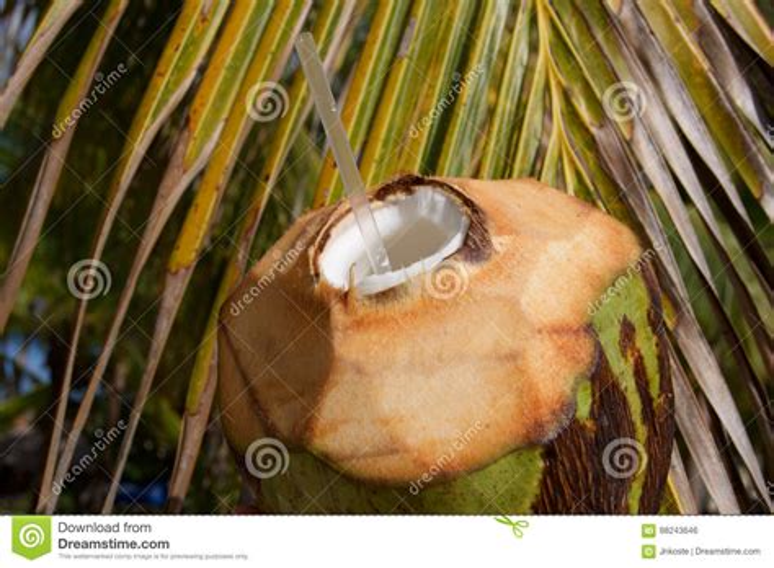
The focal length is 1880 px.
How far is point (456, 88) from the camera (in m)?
0.881
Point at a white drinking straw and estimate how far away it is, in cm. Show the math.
Location: (342, 152)
Opposite edges: (302, 33), (382, 273)
Apparent size = sqrt((382 - 302)^2 + (273 - 33)^2) = 253 px
Physical size: about 10.5 cm
Distance from the camera = focal length * physical size / apparent size = 1880 * 10.5 / 253 = 78.0 cm
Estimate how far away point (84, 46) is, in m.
0.898
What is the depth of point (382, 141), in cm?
86.7
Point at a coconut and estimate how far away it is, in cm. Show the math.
Location: (451, 359)
Opposite edges: (219, 366), (663, 353)
Apparent size = sqrt((663 - 219)^2 + (366 - 353)^2) = 444 px
Physical size: about 17.2 cm
Distance from the camera = focal length * physical size / apparent size = 1880 * 17.2 / 444 = 72.8 cm
